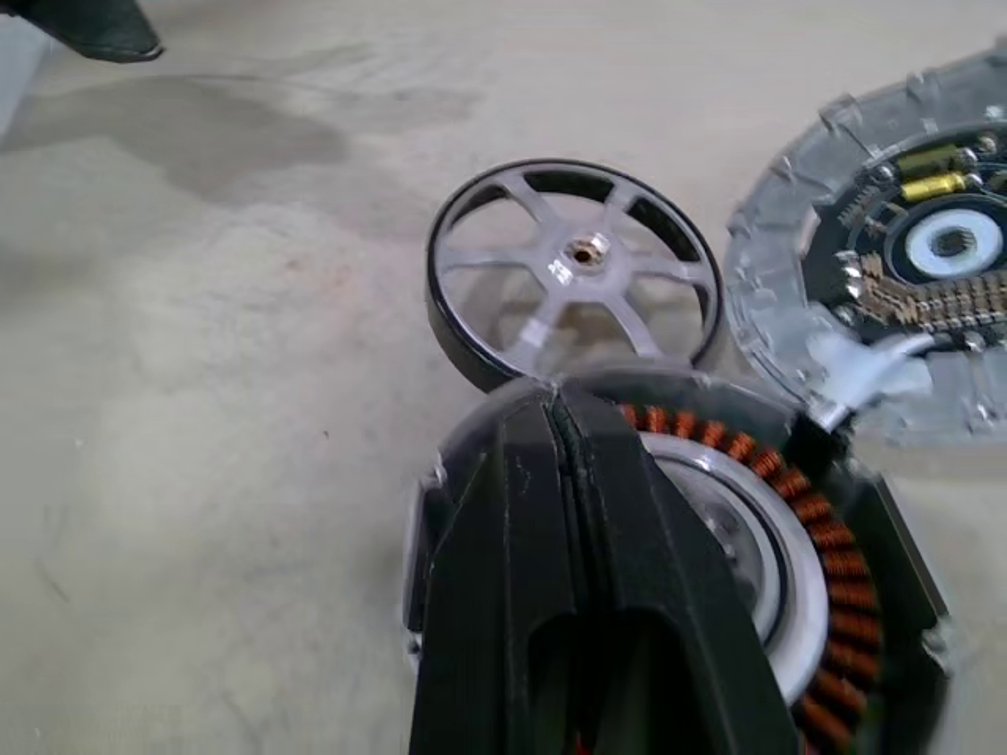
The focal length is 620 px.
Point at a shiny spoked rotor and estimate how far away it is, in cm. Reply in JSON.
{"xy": [609, 255], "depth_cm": 16.1}
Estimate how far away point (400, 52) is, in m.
0.297
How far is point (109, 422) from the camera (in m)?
0.177
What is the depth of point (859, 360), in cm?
12.4
